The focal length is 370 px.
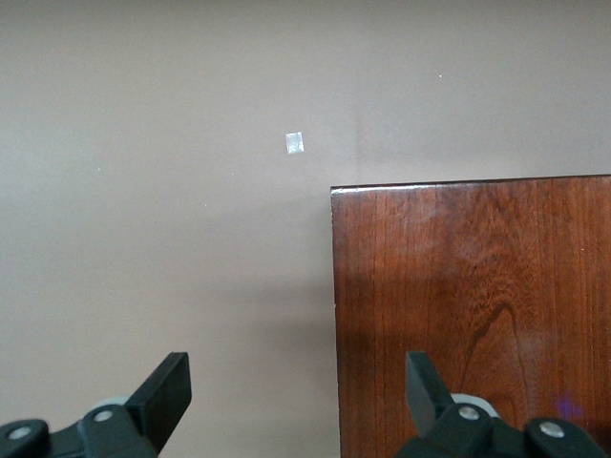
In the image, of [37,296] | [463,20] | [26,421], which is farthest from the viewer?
[37,296]

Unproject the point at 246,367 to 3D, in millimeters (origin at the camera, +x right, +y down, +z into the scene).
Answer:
(-99, 215, 590)

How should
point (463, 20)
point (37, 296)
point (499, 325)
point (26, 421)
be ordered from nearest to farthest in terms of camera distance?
point (26, 421), point (499, 325), point (463, 20), point (37, 296)

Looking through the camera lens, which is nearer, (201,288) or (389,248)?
(389,248)

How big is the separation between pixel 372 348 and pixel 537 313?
15.5 centimetres

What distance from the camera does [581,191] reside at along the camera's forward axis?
32.6 centimetres

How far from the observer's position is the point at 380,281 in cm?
34.8

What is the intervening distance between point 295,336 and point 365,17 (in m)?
0.485

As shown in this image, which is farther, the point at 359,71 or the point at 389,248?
the point at 359,71

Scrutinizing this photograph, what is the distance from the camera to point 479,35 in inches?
20.33

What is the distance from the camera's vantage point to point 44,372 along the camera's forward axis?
2.047ft

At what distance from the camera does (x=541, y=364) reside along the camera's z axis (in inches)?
13.45

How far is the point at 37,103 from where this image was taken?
584 mm

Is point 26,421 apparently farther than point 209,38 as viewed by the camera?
No

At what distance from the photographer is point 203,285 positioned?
58.5cm

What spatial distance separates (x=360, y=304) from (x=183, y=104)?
415 millimetres

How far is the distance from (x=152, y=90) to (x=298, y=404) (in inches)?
21.32

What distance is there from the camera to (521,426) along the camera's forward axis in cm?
34.9

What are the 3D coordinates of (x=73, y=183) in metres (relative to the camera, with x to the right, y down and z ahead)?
(-0.378, -0.080, 0.591)

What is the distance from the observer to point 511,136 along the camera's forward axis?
1.719ft

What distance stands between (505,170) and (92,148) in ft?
2.069

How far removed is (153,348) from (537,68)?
2.351 ft

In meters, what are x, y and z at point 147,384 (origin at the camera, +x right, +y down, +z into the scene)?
(-0.055, 0.051, 0.125)
